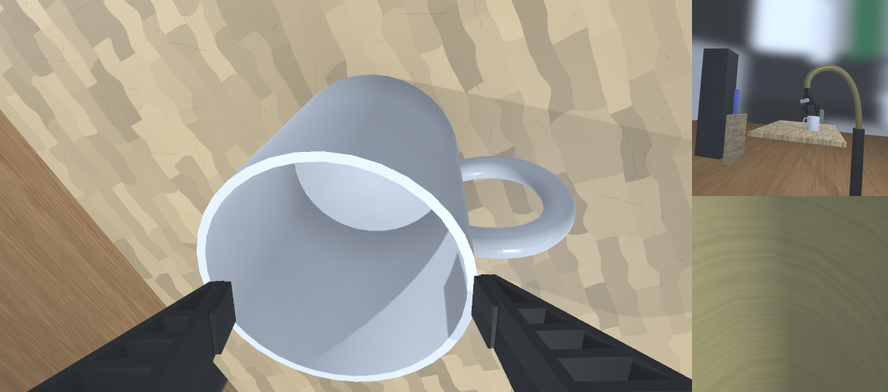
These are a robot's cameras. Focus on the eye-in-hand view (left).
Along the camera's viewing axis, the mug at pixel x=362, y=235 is 9.0 inches out.
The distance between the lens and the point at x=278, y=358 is 5.9 inches.
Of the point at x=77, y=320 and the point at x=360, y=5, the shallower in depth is the point at x=360, y=5.
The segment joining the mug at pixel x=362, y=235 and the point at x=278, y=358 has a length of 3.7 inches.
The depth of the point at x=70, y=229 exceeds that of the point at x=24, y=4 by 40.3 inches.
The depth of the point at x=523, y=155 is 7.9 inches.
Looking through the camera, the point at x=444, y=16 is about 7.0 inches away.
